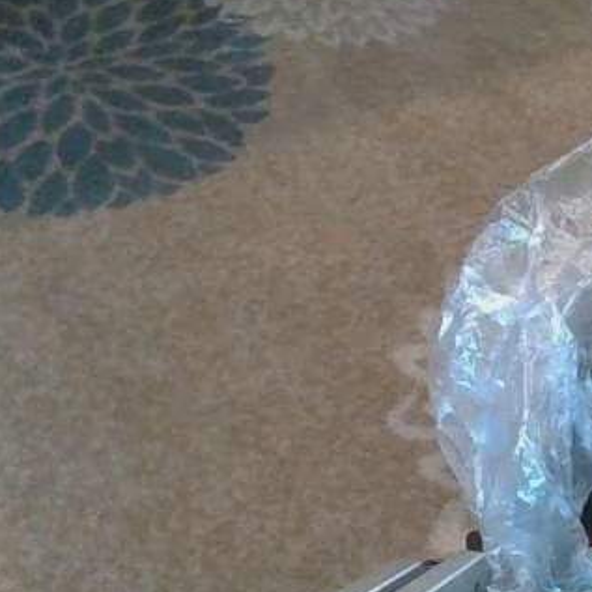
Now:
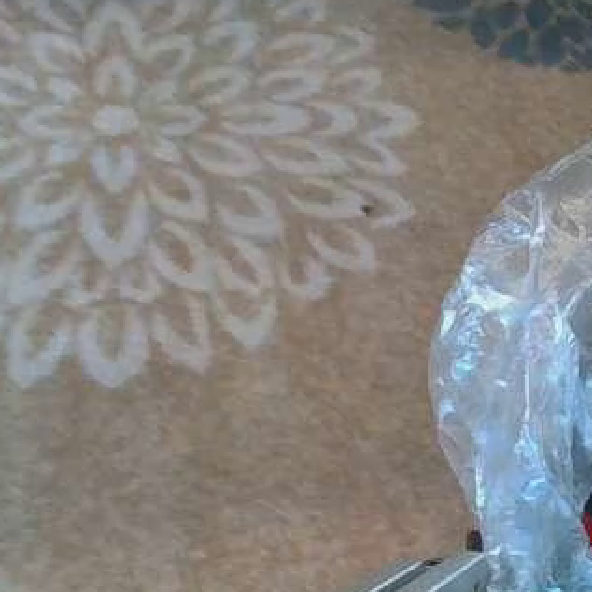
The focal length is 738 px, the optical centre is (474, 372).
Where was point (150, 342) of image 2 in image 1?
out of view
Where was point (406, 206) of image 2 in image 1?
out of view
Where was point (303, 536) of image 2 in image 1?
out of view
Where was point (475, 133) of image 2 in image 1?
[10, 321]
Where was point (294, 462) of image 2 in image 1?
out of view
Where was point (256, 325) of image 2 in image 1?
out of view
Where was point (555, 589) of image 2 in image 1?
moved
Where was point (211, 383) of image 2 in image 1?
out of view
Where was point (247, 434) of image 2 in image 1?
out of view
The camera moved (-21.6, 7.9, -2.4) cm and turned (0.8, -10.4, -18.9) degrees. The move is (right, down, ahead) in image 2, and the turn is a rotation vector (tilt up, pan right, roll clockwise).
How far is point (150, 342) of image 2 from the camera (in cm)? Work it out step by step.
In image 1: out of view, so can't triangulate
Depth ≈ 46.9 cm
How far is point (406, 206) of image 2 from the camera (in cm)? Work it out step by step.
In image 1: out of view, so can't triangulate
Depth ≈ 56.8 cm
